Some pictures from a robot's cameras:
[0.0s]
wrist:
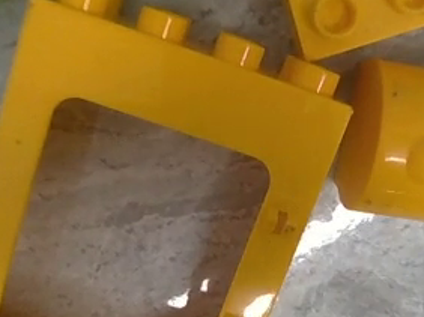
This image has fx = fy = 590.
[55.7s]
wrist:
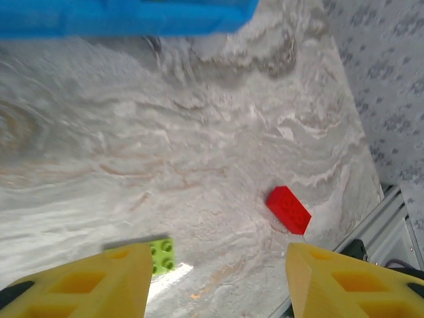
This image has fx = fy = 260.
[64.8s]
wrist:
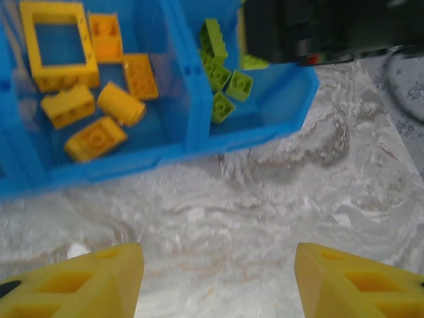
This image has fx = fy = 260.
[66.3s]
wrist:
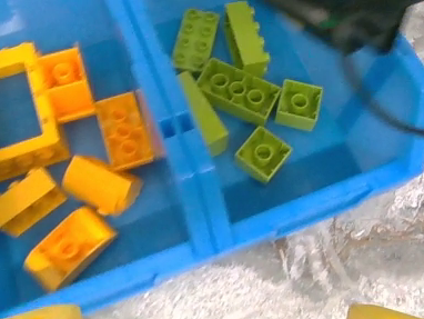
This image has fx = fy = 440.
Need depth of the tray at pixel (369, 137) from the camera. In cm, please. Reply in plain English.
The range from the camera to the tray at pixel (369, 137) is 32.8 centimetres.
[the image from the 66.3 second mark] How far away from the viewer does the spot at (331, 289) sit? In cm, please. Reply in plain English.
The distance between the lens and the spot at (331, 289) is 32.0 centimetres.
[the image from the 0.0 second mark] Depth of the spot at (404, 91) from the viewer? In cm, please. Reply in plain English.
From the look of it, the spot at (404, 91) is 11.8 centimetres from the camera.
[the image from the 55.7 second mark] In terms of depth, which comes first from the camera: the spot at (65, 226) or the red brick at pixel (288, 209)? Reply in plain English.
Checking the spot at (65, 226) against the red brick at pixel (288, 209), the one with less depth is the spot at (65, 226).
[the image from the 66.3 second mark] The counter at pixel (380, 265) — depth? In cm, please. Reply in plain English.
The counter at pixel (380, 265) is at a depth of 32.7 centimetres.
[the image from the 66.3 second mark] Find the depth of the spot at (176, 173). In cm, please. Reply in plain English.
The depth of the spot at (176, 173) is 23.3 centimetres.
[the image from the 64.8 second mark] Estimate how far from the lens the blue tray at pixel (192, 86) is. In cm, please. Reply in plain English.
The picture puts the blue tray at pixel (192, 86) at a depth of 24.0 centimetres.
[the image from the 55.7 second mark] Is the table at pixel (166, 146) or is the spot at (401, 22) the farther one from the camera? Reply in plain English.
Of the two, the table at pixel (166, 146) and the spot at (401, 22), the farther is the spot at (401, 22).
